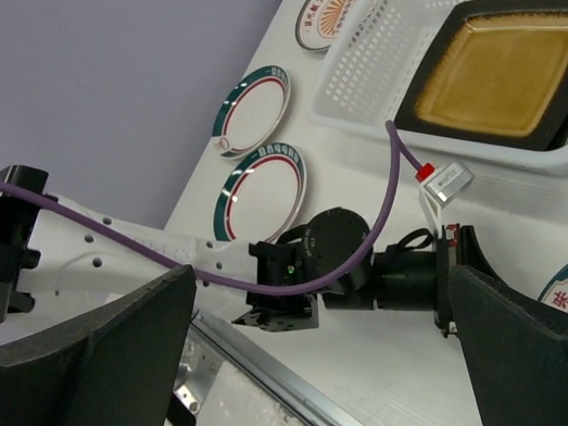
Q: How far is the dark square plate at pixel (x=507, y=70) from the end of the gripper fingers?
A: 43.2 cm away.
